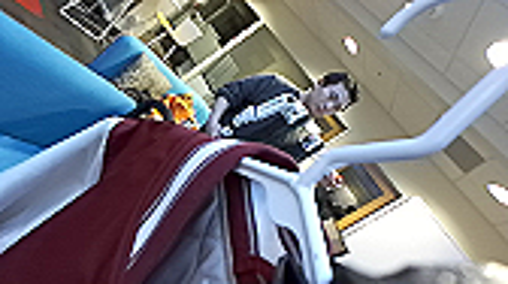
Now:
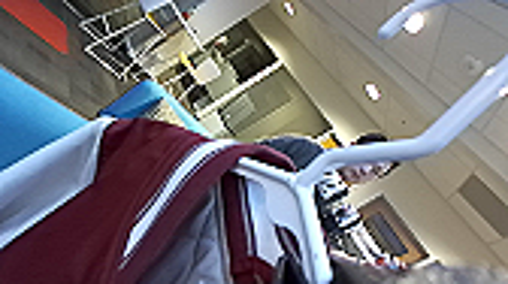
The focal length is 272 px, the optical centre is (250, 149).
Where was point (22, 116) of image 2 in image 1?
[21, 52]
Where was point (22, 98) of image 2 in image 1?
[19, 36]
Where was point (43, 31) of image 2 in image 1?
out of view
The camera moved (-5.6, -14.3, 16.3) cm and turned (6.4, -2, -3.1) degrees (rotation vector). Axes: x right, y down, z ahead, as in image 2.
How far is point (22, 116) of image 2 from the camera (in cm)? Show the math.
Same point in image 1: (21, 52)
Lens distortion: small
With the camera's turn undone = (21, 52) rotated by (-6.4, 2, 3.1) degrees = (49, 76)
Shift in y = 76 - 116 = -40 px
Pixels from centre = 76 - 149 = -73 px
Depth = (focal length × move down - pixels from centre × move ahead) / shift = (272 × (-14.3) - (-73) × 16.3) / (-40) = (-3889.6 - (-1189.9)) / (-40) = -2699.7 / (-40) = 67.5 cm
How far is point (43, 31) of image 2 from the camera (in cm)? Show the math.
Same point in image 1: out of view, so can't triangulate
Estimated depth ≈ 233.7 cm
